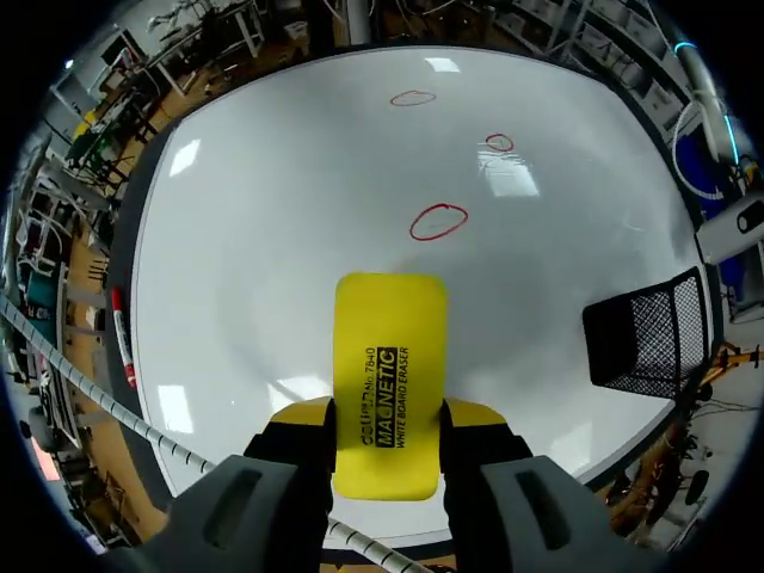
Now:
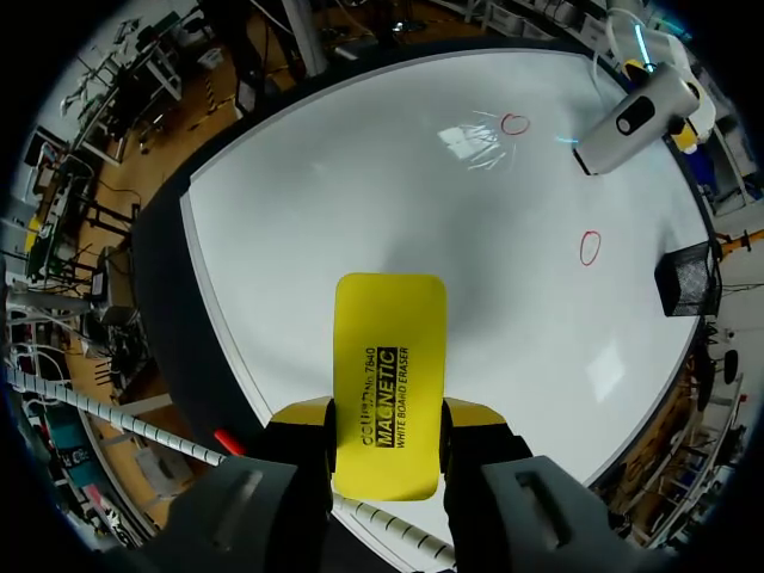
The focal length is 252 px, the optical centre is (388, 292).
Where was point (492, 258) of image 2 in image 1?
[292, 202]
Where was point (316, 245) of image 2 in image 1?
[203, 176]
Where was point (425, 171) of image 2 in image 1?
[289, 131]
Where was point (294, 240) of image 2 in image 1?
[196, 171]
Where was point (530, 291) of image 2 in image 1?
[314, 242]
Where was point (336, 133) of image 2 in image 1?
[260, 103]
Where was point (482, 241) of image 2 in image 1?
[293, 187]
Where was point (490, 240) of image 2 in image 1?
[300, 187]
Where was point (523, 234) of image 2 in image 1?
[338, 188]
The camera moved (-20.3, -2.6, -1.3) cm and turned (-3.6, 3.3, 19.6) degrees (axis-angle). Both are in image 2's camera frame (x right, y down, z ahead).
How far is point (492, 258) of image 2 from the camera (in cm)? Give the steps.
In image 1: (292, 202)
Lens distortion: too large to triangulate
Estimated depth ≈ 19.8 cm
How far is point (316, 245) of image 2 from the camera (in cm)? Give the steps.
In image 1: (203, 176)
Lens distortion: too large to triangulate
Estimated depth ≈ 20.4 cm
